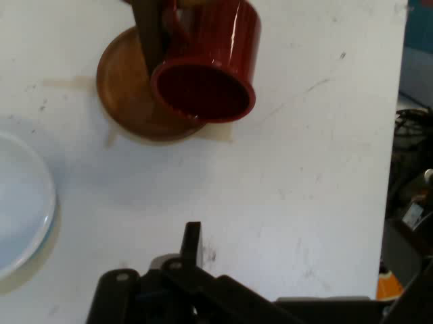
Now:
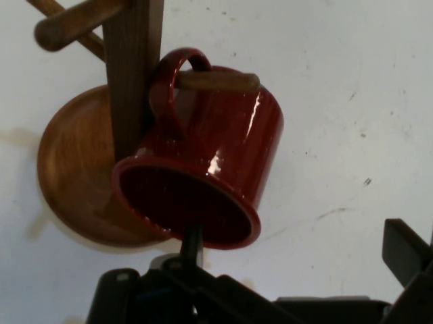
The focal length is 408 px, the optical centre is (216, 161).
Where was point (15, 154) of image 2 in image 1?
[80, 95]
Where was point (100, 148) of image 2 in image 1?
[137, 75]
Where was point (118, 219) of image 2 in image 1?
[162, 121]
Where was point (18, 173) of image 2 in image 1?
[87, 107]
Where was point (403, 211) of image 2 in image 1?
[374, 71]
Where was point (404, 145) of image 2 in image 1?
[369, 19]
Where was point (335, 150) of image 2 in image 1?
[313, 37]
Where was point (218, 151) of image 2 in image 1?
[214, 48]
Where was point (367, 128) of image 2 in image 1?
[337, 13]
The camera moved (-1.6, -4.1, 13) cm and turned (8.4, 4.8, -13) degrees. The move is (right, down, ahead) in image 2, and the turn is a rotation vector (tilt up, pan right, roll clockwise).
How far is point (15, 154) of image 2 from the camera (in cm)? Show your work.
Same point in image 1: (80, 95)
Lens distortion: small
Corrected for the turn = (80, 95) rotated by (-8.4, -4.8, 13) degrees = (56, 121)
Shift in x = 56 − 15 = 41 px
Pixels from centre = 56 − 216 = -160 px
Depth = (focal length × move right − pixels from centre × move ahead) ÷ shift = (408 × (-1.6) − (-160) × 13) ÷ 41 = (-652.8 − (-2080)) ÷ 41 = 1427.2 ÷ 41 = 34.8 cm
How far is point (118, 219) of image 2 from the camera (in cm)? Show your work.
Same point in image 1: (162, 121)
Lens distortion: small
Corrected for the turn = (162, 121) rotated by (-8.4, -4.8, 13) degrees = (131, 165)
Shift in y = 165 − 219 = -54 px
Pixels from centre = 165 − 161 = 4 px
Depth = (focal length × move down − pixels from centre × move ahead) ÷ shift = (408 × (-4.1) − 4 × 13) ÷ (-54) = (-1672.8 − 52) ÷ (-54) = -1724.8 ÷ (-54) = 31.9 cm
